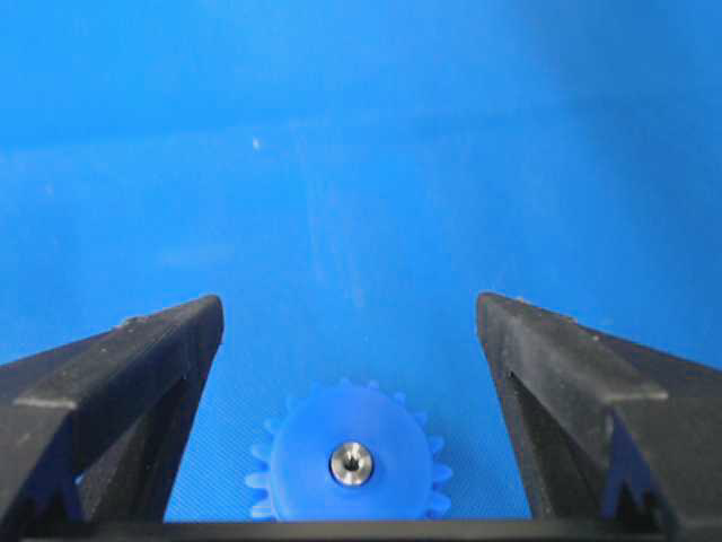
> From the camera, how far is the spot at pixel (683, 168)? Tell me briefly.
331mm or so.
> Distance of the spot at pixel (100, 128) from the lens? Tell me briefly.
Roughly 328mm.
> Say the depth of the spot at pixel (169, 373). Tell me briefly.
Estimated at 122mm.
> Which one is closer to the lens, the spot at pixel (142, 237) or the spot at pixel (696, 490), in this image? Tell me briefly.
The spot at pixel (696, 490).
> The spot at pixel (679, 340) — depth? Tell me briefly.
288mm or so.
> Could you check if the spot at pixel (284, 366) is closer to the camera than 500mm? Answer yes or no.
yes
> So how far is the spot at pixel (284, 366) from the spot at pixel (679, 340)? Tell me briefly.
roughly 155mm
